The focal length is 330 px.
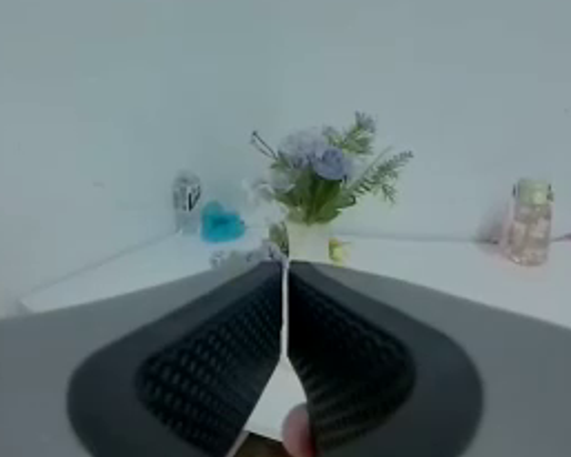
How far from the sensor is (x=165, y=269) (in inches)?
29.13

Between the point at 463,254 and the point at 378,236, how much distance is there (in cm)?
22.1

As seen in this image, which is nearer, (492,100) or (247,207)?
(492,100)

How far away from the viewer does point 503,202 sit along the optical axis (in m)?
0.745

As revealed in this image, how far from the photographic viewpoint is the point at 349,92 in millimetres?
794

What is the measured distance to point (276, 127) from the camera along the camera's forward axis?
35.50 inches

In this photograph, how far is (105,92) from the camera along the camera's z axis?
65.6 cm

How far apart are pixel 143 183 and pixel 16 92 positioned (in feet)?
1.249

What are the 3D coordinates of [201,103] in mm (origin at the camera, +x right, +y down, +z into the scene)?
(-266, -373, 968)

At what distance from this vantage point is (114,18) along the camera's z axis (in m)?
0.619

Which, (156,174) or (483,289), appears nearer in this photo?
(483,289)

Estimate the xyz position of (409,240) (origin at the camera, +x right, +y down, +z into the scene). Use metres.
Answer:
(0.313, 0.041, 0.854)

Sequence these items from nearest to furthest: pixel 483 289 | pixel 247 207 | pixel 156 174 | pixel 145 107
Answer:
1. pixel 483 289
2. pixel 145 107
3. pixel 156 174
4. pixel 247 207

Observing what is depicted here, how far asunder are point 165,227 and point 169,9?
61.1cm

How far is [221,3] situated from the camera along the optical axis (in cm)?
84.5

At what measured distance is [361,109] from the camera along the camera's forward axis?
799 mm

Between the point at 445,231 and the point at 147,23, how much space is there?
93.2 centimetres

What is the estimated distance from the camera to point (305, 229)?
1.311 ft

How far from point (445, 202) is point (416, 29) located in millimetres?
436

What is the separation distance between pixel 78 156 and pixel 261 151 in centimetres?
48.2

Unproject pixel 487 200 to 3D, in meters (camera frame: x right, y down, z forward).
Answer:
(0.487, -0.041, 0.757)

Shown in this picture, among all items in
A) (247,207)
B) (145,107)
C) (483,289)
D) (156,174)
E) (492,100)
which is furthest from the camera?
(247,207)

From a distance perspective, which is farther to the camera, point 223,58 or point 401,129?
point 223,58
